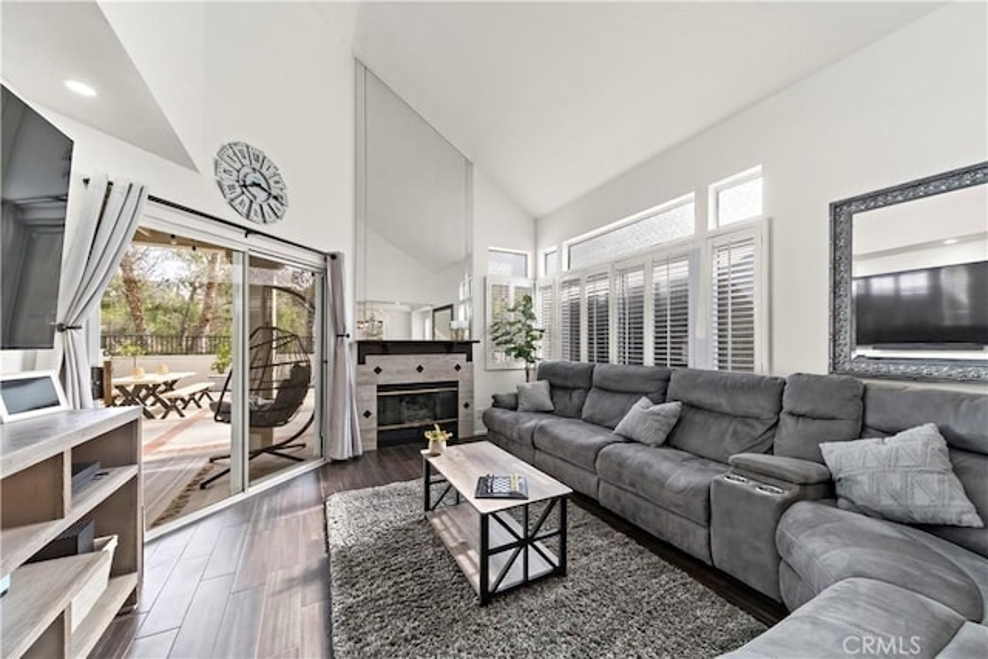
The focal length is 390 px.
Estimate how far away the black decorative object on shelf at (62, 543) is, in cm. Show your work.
Edge pixels: (26, 562), (94, 548)
Actual size ≈ 26.4 cm
Size in the image = √((94 - 26)² + (562 - 548)²) = 69 px
Distance = focal length · actual size / size in the image = 390 · 26.4 / 69 = 149.2 cm
